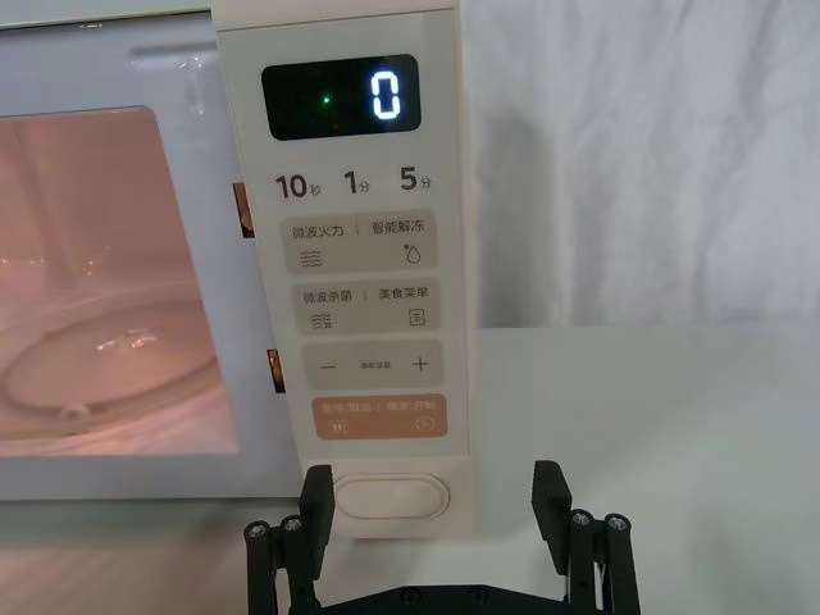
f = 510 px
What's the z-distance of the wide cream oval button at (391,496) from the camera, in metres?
roughly 0.240m

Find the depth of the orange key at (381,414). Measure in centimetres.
roughly 22.1cm

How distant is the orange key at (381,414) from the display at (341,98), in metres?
roughly 0.129m

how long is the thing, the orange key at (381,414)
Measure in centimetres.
roughly 5.8cm

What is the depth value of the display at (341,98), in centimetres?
roughly 16.9cm

